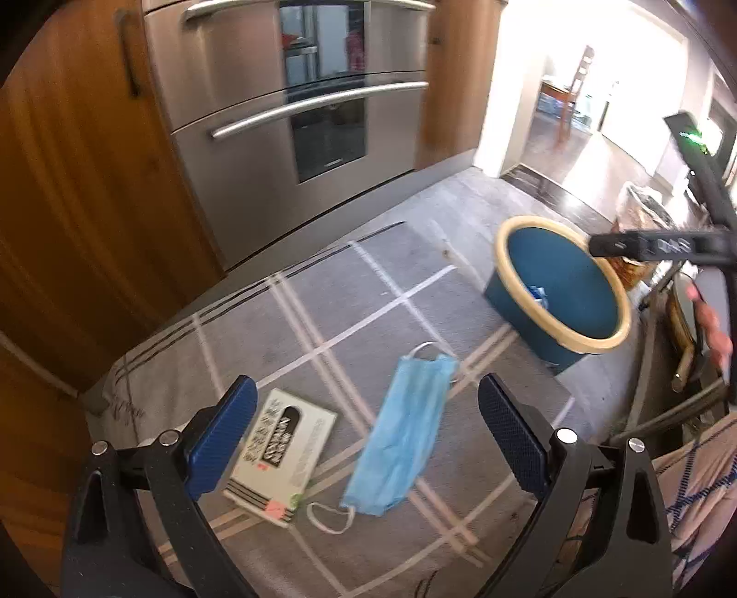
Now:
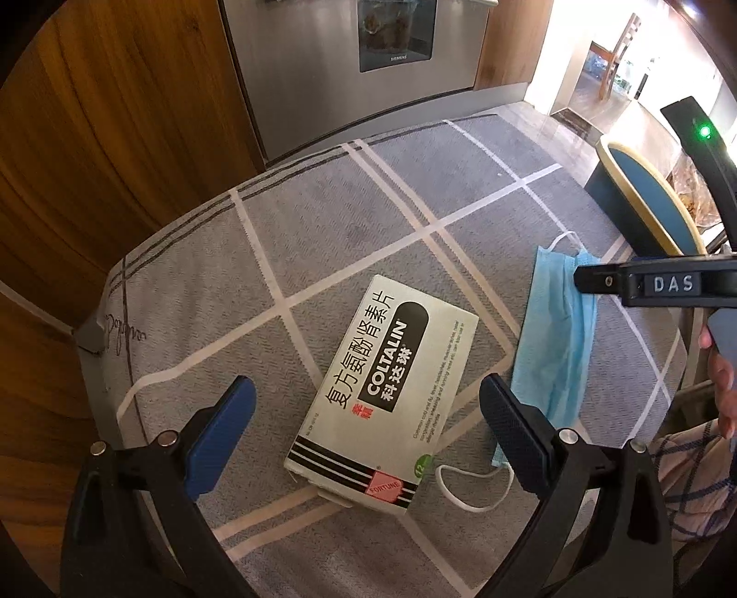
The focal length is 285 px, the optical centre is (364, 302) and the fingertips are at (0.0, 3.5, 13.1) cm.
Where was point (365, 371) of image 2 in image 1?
[264, 445]
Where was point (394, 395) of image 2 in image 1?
[279, 459]
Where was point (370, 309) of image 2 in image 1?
[268, 410]
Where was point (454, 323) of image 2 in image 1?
[318, 420]
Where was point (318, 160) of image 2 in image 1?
[250, 293]
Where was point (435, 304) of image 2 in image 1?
[308, 407]
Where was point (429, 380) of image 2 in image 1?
[300, 452]
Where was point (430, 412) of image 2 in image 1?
[300, 470]
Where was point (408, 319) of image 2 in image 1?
[290, 416]
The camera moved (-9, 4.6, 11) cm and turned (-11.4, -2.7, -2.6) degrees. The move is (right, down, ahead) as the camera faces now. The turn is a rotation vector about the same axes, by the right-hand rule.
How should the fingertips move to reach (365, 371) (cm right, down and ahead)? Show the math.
Match in image 1: (264, 445)
Lens distortion: too large to triangulate
Depth by eye ~ 15.1 cm
Right of the camera ~ 0.0 cm
Down from the camera ~ 3.8 cm
From the fingertips = (right, down, depth) - fingertips = (0.0, 3.8, 15.1) - (0.0, 3.5, 13.1) = (0.0, 0.3, 2.0) cm
Is that point where the fingertips would close? no
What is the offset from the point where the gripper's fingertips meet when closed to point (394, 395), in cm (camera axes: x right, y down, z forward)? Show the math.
Match in image 1: (279, 459)
Lens distortion: too large to triangulate
Depth by eye ~ 14.6 cm
Right of the camera ~ 1.6 cm
Down from the camera ~ 5.0 cm
From the fingertips = (right, down, depth) - fingertips = (1.6, 5.0, 14.6) - (0.0, 3.5, 13.1) = (1.6, 1.5, 1.5) cm
Is that point where the fingertips would close? no
